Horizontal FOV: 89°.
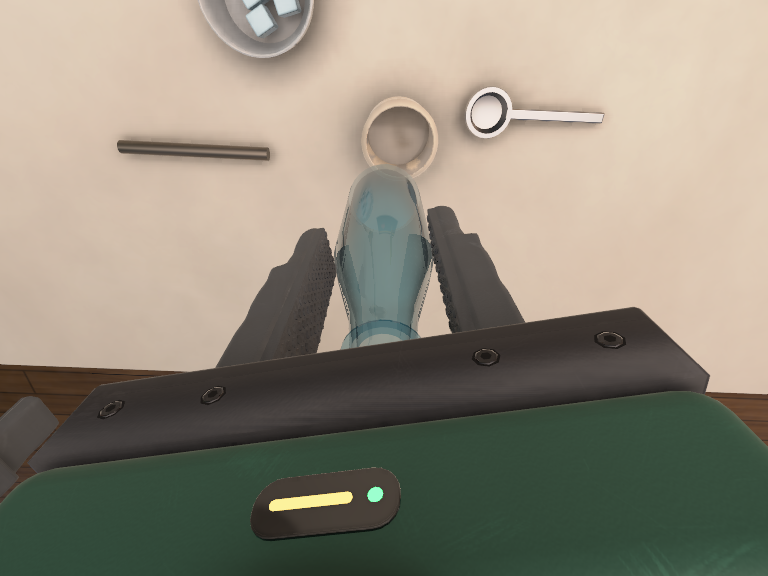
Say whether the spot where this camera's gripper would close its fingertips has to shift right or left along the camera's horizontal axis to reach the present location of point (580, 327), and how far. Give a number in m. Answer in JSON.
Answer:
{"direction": "right", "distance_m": 0.037}

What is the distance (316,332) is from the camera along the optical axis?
0.456ft

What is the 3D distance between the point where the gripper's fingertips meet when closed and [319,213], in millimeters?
367

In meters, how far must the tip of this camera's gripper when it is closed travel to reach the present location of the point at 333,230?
0.371

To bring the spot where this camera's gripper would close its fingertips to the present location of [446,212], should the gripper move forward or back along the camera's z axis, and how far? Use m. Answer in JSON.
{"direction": "back", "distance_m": 0.019}

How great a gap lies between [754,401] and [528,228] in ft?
6.437

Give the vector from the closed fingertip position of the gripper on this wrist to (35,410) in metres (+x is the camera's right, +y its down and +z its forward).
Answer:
(-0.199, 0.092, 0.042)

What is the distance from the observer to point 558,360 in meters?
0.065

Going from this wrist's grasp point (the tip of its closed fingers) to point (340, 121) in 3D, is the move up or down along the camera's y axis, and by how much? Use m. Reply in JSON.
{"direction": "up", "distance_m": 0.180}

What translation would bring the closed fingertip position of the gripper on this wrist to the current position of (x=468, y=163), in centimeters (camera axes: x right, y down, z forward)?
(10.9, -13.6, 31.5)

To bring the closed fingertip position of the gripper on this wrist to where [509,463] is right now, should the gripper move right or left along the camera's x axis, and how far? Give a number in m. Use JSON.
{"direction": "right", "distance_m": 0.018}

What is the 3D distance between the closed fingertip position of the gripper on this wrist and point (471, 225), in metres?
0.382

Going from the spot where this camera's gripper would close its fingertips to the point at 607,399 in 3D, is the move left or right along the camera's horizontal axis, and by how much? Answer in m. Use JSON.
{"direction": "right", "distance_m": 0.034}

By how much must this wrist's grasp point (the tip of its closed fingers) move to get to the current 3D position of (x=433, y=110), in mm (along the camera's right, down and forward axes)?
(61, -190, 285)

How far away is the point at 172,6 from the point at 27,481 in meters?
0.516

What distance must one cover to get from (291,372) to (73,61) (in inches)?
22.39

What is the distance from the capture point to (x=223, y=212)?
533 millimetres

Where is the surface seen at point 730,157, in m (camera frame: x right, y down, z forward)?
(0.435, -0.164, 0.494)

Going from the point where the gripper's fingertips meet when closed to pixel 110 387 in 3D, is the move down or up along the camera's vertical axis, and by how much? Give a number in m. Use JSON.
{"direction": "down", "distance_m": 0.042}

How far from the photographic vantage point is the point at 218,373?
0.259 ft
